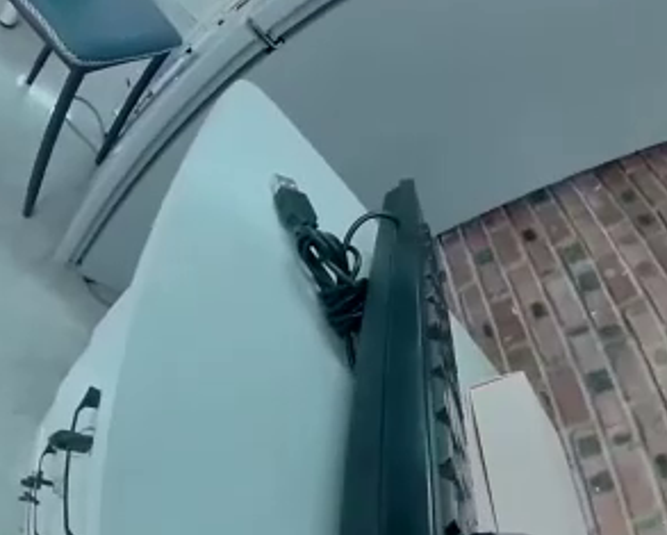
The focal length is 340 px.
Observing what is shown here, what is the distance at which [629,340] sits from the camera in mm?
461

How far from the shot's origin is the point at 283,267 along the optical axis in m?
0.166

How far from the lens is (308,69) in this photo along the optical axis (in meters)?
0.534

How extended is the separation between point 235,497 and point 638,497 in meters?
0.614

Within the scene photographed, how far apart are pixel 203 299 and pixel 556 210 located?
2.671 feet

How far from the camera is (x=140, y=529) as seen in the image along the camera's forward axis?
0.062 meters

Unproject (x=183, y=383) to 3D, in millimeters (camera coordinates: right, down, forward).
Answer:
(-44, 31, 95)

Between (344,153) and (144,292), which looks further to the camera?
(344,153)

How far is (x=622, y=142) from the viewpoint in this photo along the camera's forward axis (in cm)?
57.2

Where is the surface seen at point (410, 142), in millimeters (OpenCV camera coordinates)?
(130, -230, 624)

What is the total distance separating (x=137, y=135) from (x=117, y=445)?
644 mm

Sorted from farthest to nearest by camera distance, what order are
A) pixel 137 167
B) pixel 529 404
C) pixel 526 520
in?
1. pixel 137 167
2. pixel 529 404
3. pixel 526 520

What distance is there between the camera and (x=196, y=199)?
141 millimetres

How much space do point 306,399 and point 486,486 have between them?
22.0 centimetres

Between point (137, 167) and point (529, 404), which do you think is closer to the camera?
point (529, 404)

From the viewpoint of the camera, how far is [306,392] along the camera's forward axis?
5.24 inches

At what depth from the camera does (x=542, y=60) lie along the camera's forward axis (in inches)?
19.37

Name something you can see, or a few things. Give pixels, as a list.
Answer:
- keyboard [397,360]
